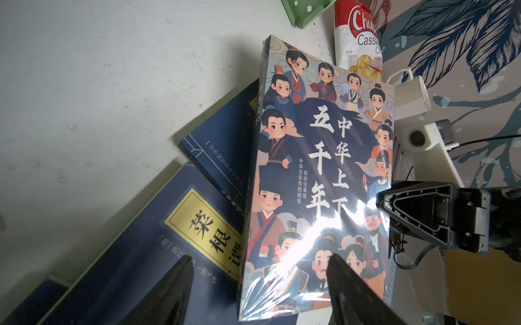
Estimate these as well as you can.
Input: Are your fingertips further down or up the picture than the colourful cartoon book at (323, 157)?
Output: In the picture, the fingertips appear further down.
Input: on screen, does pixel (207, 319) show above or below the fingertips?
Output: Pixel (207, 319) appears below the fingertips in the photo.
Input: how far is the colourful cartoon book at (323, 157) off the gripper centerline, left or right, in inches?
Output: It's 2.6 in right.
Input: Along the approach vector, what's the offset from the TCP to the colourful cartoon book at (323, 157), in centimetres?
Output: Around 10.5 cm to go.
